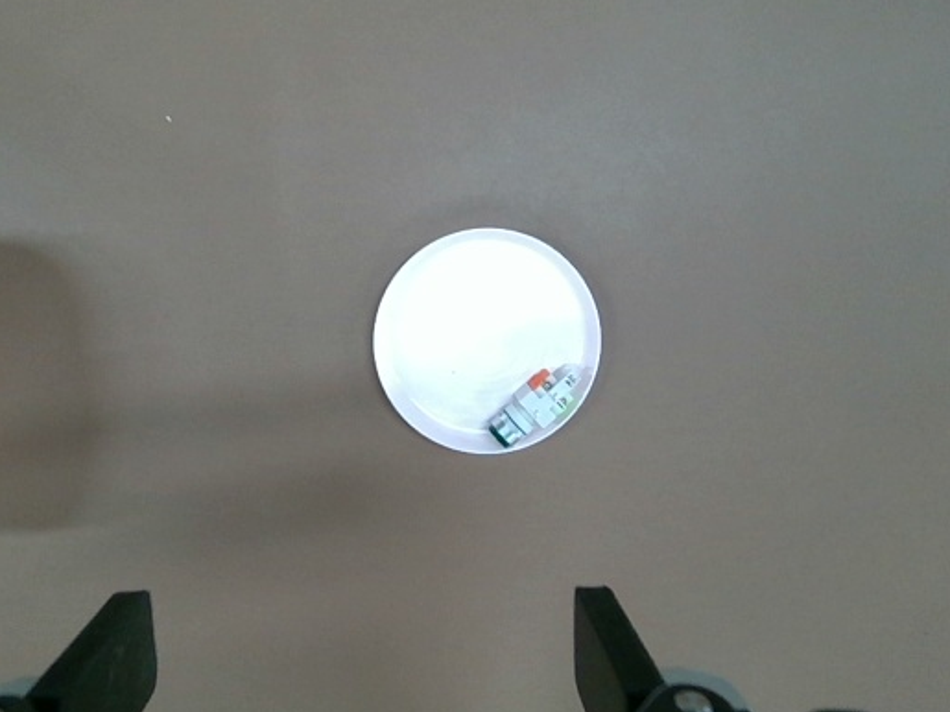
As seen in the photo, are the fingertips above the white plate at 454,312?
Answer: no
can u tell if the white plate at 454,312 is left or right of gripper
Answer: right
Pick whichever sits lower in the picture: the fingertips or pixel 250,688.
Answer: pixel 250,688
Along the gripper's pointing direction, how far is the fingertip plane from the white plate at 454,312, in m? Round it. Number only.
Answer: 0.43
